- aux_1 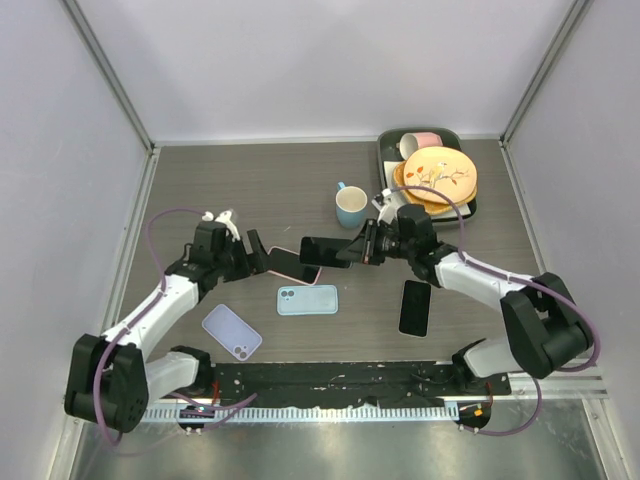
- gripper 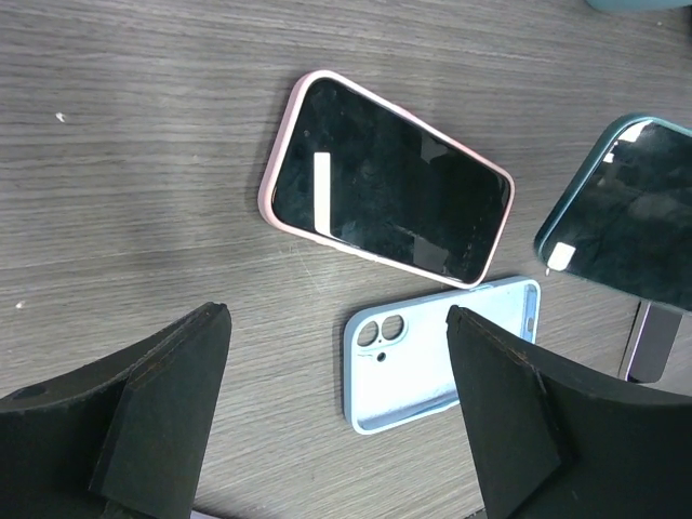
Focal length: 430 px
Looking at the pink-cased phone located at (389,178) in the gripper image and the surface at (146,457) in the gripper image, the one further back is the pink-cased phone located at (389,178) in the gripper image.
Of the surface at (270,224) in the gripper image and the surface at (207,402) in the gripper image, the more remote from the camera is the surface at (270,224) in the gripper image.
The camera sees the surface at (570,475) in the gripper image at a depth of 7.0 centimetres.
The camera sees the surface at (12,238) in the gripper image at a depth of 15.5 centimetres.
